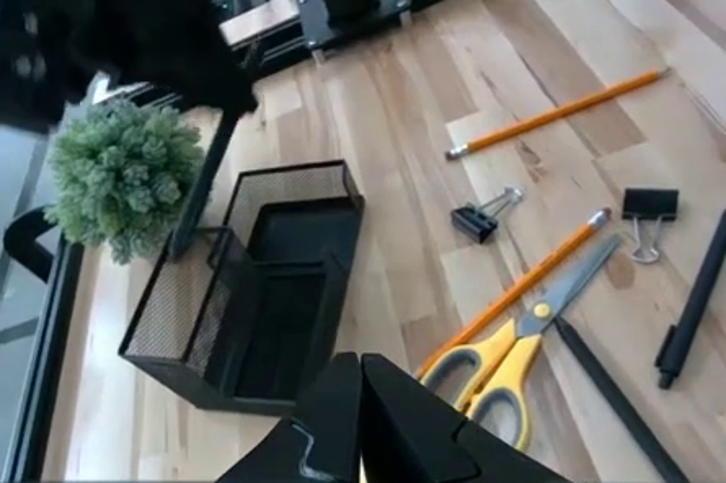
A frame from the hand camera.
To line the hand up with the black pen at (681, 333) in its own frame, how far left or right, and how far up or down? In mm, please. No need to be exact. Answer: 204 right; 76 down
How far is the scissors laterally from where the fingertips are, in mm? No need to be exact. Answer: 104 right
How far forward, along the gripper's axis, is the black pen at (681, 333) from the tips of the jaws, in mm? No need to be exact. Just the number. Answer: 188
